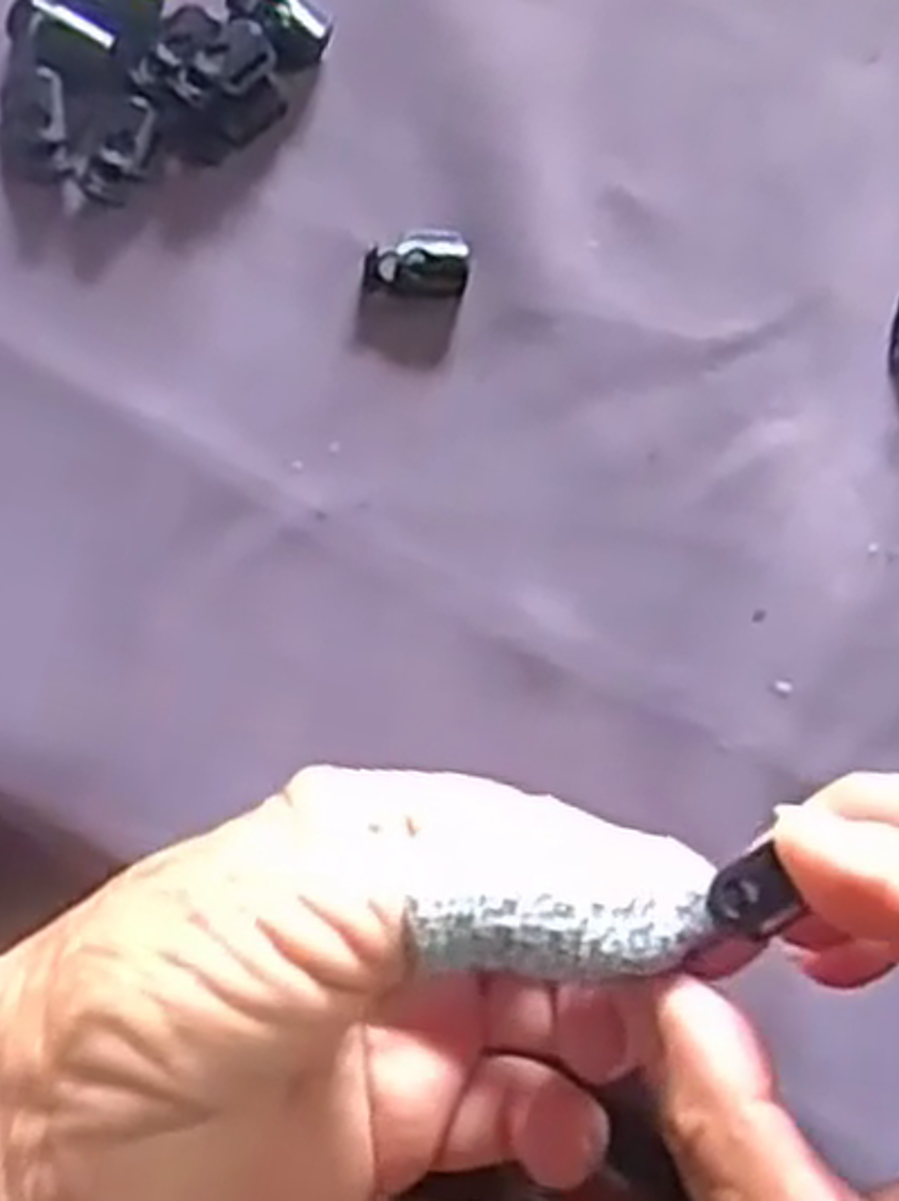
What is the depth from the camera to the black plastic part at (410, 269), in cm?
32.8
